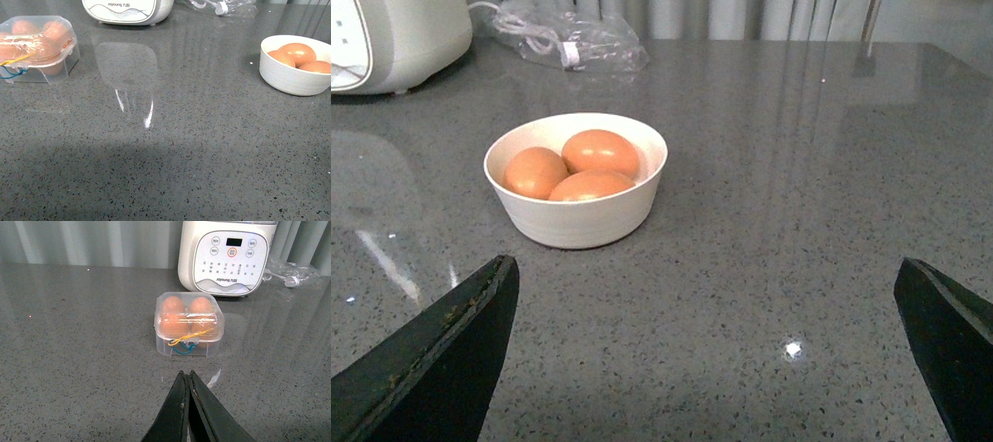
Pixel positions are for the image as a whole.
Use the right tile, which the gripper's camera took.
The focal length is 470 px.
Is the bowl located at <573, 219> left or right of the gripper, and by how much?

Looks like 5.9cm left.

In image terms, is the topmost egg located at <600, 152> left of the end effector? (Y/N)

Y

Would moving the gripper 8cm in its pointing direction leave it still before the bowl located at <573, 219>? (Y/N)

Y

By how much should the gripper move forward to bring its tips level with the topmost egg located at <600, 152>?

21.4cm.

